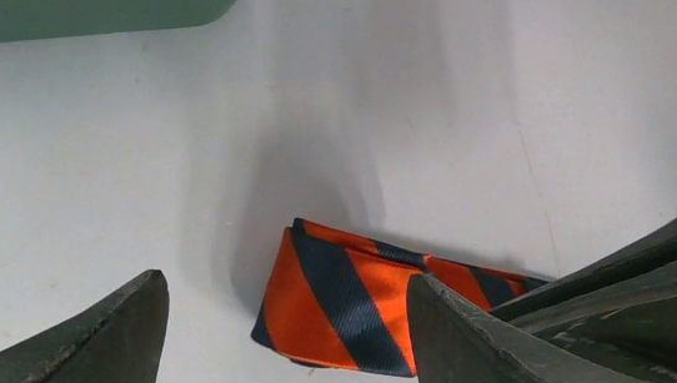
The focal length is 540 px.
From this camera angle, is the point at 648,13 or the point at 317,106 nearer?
the point at 317,106

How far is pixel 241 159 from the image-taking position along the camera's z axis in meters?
0.237

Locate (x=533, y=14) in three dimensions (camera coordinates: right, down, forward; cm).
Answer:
(10.8, -9.8, 31.4)

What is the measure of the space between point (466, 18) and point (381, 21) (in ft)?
0.169

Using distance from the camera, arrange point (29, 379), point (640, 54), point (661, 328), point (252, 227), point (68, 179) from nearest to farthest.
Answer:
point (29, 379)
point (661, 328)
point (68, 179)
point (252, 227)
point (640, 54)

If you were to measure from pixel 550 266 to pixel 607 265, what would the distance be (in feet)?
0.439

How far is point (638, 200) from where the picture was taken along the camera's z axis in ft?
1.122

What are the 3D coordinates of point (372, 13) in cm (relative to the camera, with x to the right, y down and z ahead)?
(1.6, -8.7, 27.0)

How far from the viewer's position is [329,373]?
9.78 inches

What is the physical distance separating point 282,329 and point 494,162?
0.504 feet

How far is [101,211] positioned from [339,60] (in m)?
0.129

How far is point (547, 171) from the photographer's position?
1.024 feet

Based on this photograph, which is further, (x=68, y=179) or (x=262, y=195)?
(x=262, y=195)

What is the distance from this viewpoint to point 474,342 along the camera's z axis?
3.83 inches

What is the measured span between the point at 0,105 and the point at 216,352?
0.434 feet

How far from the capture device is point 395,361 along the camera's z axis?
0.703ft

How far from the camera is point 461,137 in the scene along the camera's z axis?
288mm

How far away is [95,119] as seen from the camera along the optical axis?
0.211 metres

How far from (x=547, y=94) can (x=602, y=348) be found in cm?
18.3

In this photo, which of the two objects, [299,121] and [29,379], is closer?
[29,379]

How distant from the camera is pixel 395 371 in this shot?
0.215m

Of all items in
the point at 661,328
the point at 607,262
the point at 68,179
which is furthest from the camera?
the point at 68,179

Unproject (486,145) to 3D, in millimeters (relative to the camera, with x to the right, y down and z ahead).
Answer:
(78, -24, 295)
